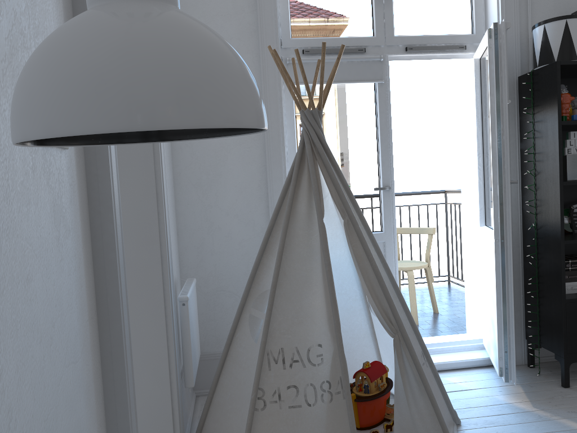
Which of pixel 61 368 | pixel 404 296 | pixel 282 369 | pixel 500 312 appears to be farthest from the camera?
pixel 404 296

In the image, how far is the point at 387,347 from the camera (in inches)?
94.1

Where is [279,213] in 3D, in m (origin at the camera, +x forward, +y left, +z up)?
(2.15, 0.04, 0.03)

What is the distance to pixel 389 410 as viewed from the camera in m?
2.35

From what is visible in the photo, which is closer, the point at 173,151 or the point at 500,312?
the point at 500,312

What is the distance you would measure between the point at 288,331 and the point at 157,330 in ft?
1.66

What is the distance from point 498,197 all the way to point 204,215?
5.01 feet

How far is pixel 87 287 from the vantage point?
1.02 m

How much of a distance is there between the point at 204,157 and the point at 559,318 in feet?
6.75

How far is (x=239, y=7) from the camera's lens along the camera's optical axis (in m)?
2.70

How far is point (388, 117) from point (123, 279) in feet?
7.17

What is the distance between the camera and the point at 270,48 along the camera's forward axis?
217 cm

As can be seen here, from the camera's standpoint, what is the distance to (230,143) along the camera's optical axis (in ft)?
8.96

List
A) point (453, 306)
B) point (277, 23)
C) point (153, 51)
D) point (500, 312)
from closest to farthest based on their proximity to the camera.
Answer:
point (153, 51) → point (500, 312) → point (277, 23) → point (453, 306)

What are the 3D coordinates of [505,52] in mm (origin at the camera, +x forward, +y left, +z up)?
(2411, -1048, 812)

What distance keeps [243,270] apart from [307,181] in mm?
893

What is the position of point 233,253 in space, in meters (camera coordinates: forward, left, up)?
(2.76, 0.30, -0.18)

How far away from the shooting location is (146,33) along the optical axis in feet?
1.10

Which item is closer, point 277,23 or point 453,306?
point 277,23

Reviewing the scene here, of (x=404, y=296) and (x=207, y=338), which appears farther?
(x=404, y=296)

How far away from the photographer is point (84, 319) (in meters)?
0.99

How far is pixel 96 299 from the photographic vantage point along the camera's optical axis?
3.52 feet

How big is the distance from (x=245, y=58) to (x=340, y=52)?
2.70 feet
